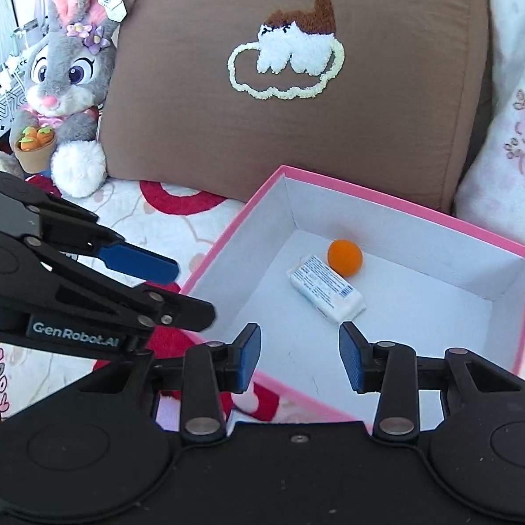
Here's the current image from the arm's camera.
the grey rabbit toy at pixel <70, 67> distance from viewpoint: 408 mm
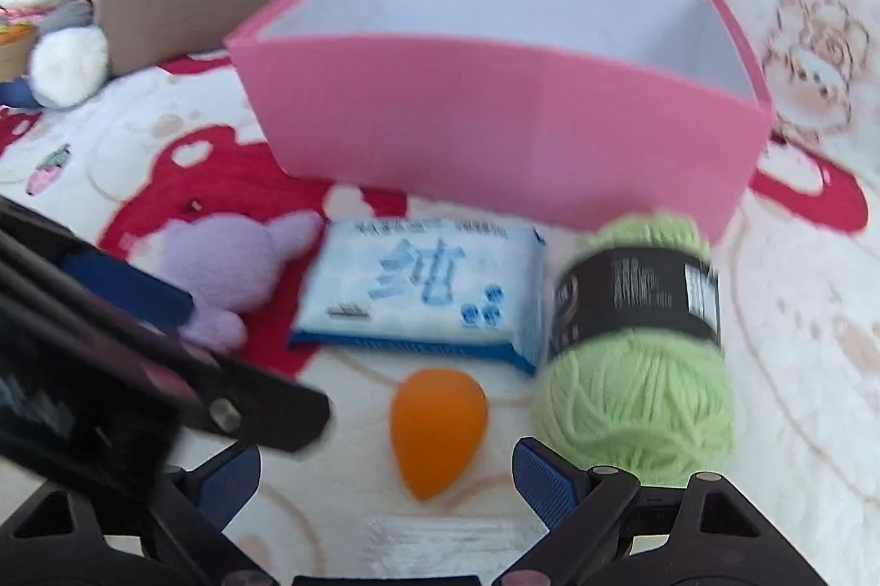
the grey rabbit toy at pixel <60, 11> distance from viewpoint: 407 mm
